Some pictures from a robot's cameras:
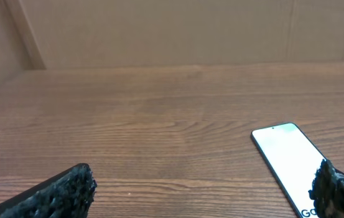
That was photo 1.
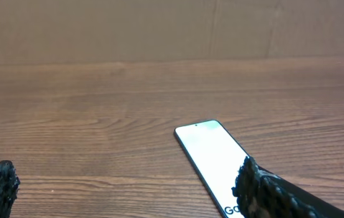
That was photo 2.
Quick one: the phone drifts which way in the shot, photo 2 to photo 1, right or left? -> right
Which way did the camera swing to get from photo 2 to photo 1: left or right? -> left
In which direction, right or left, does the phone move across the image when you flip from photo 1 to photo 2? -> left
